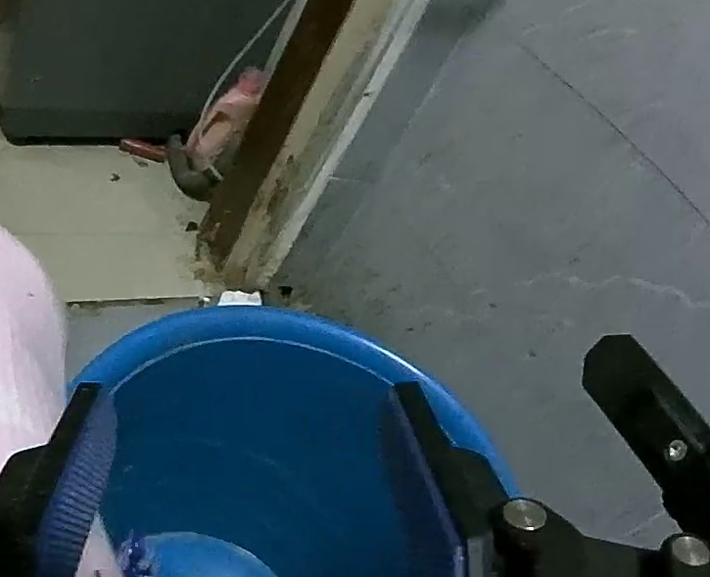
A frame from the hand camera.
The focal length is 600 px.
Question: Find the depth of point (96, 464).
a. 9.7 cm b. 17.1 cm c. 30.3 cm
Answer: a

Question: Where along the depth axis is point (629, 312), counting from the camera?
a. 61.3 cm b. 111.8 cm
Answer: a

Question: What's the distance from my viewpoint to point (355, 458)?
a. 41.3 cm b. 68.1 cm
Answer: a

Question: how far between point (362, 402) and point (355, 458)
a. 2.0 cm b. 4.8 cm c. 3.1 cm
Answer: b

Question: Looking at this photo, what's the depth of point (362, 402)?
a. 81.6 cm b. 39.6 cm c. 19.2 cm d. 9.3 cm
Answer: b

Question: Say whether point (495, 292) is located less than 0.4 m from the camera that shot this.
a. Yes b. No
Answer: b

